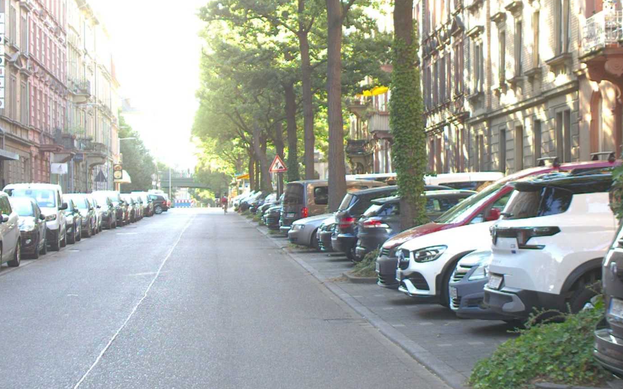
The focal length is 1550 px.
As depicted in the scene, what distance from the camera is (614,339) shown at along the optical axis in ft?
32.7

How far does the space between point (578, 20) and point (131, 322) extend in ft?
96.2

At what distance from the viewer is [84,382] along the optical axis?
40.8 feet

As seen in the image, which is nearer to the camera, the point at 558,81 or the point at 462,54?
the point at 558,81

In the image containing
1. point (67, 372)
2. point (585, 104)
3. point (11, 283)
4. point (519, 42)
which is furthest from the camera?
point (519, 42)

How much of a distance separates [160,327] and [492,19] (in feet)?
141

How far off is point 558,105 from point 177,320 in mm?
31148

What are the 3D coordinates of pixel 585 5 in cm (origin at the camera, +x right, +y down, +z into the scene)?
(780, -536, 4450)

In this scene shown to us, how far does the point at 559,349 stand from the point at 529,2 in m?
41.2

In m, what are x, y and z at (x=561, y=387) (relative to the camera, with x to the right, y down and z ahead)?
(1.78, 1.37, 11.11)

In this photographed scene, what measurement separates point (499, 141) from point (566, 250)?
44832mm

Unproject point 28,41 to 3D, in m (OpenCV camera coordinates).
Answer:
(-13.84, -7.45, 75.61)

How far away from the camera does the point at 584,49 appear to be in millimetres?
45110

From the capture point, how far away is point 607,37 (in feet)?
125

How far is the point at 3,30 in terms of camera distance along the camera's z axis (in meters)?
66.9

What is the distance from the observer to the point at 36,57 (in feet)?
258

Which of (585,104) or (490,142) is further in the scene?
(490,142)

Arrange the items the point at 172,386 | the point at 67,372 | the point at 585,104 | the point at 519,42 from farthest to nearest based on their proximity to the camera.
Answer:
the point at 519,42 > the point at 585,104 > the point at 67,372 > the point at 172,386

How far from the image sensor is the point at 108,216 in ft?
185

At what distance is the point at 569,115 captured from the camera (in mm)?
46356

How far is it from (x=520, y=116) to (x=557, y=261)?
136ft

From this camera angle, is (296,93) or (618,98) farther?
(296,93)

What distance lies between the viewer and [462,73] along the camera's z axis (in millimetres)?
68241
